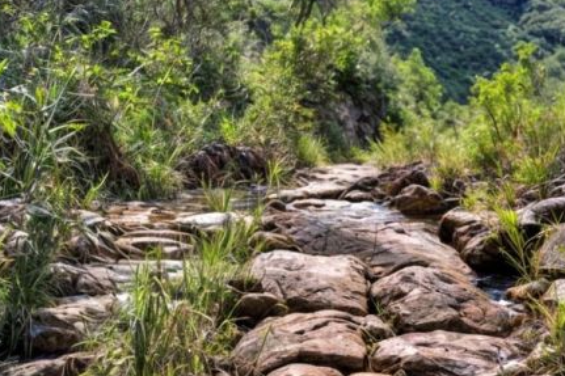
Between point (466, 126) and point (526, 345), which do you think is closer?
point (526, 345)

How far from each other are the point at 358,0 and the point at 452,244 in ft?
55.0

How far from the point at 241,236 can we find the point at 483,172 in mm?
4304

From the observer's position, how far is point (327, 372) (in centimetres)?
322

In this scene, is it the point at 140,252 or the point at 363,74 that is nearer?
the point at 140,252

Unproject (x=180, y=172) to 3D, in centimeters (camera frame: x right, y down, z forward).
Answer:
(-114, -17, 837)

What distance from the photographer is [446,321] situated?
12.7 ft

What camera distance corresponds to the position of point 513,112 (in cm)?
836

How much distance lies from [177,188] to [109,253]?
296 cm

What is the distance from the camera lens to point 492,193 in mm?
6803

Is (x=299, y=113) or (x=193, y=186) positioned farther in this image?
(x=299, y=113)

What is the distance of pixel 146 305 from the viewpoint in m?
3.20

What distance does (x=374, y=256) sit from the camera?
5121 mm

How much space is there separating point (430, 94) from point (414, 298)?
2401cm

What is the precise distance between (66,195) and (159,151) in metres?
2.99

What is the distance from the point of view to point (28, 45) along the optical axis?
754 cm

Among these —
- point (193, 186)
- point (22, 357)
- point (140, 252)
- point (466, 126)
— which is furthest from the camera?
point (466, 126)

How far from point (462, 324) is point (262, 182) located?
5815 mm

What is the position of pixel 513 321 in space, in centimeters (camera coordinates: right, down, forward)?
(134, 78, 399)

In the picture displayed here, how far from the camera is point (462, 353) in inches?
136

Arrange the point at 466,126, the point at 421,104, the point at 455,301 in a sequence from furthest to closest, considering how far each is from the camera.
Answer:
the point at 421,104 → the point at 466,126 → the point at 455,301

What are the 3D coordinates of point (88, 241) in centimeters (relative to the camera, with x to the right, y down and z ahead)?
(-123, 35, 479)

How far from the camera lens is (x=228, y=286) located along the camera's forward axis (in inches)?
161
